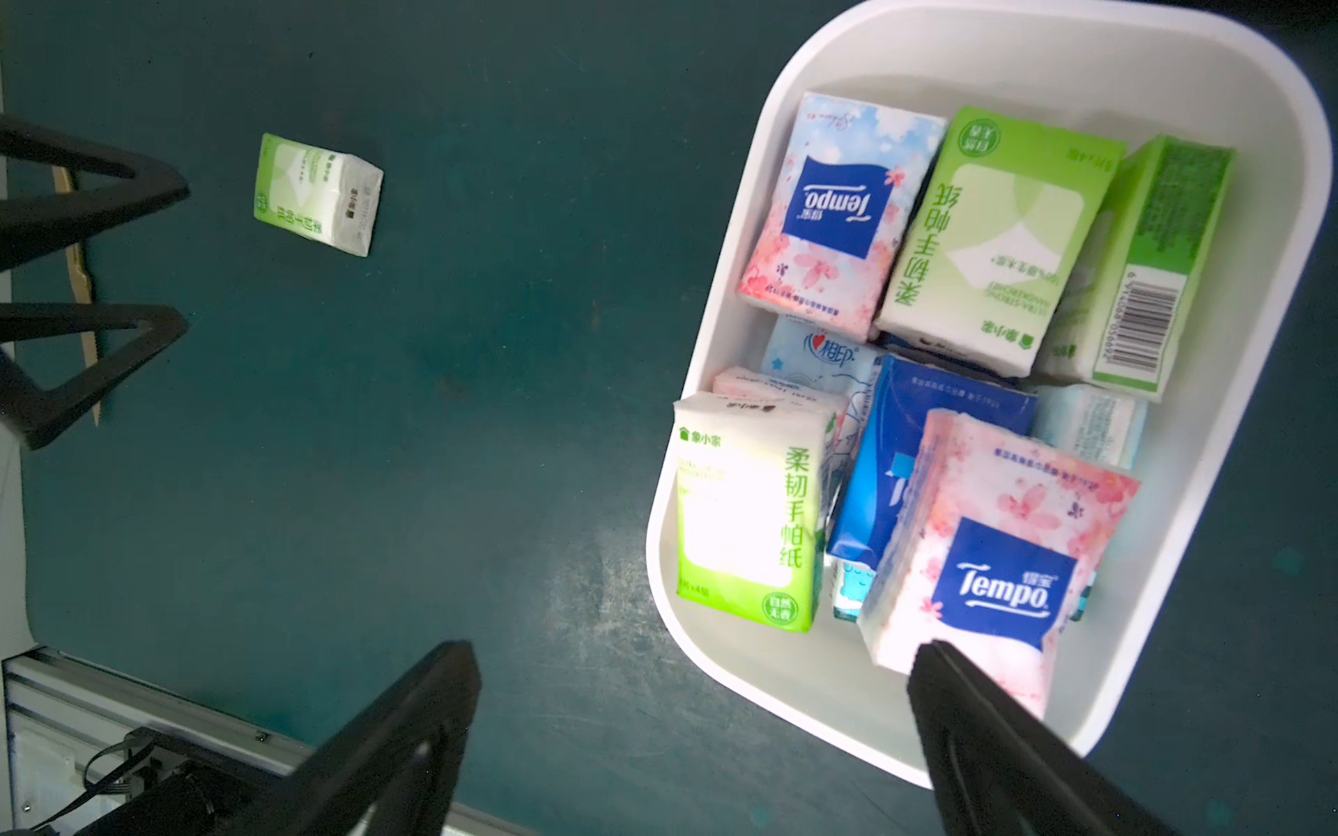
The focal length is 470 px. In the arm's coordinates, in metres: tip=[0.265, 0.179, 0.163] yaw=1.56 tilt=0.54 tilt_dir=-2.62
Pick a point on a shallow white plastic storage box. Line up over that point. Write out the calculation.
Shallow white plastic storage box: pixel (1049, 50)
Spot straight below the gripper: (752, 567)
Error right in the image ≈ 0.096 m
Error up in the image ≈ 0.165 m
Image right, in the arm's axes = (cos(yaw), sin(yaw)) = (cos(1.56), sin(1.56)) = (0.011, 1.000)
Image up, in the arm's axes = (-sin(yaw), cos(yaw)) = (-1.000, 0.011)
Move = error right · image right + error up · image up = 0.096 · (0.011, 1.000) + 0.165 · (-1.000, 0.011) = (-0.164, 0.098) m
Target = tip + move = (0.265, 0.179) + (-0.164, 0.098) = (0.101, 0.277) m
Length of the move = √((-0.164)² + 0.098²) = 0.191 m
Lined up to begin with (within 0.02 m)? 0.191 ≥ 0.02, so no
